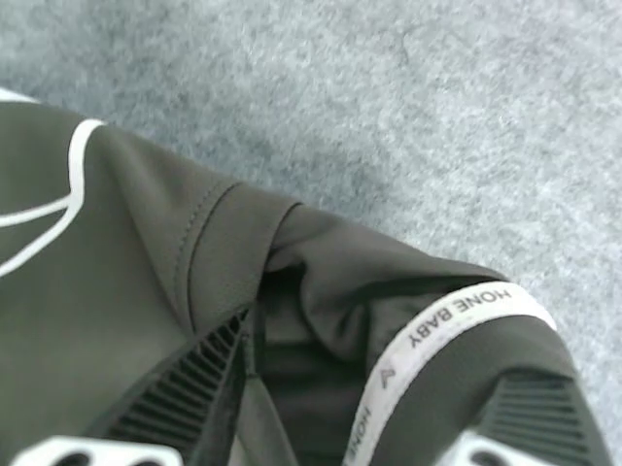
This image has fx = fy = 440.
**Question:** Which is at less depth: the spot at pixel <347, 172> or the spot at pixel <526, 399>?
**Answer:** Between the spot at pixel <347, 172> and the spot at pixel <526, 399>, the one that comes first in depth is the spot at pixel <526, 399>.

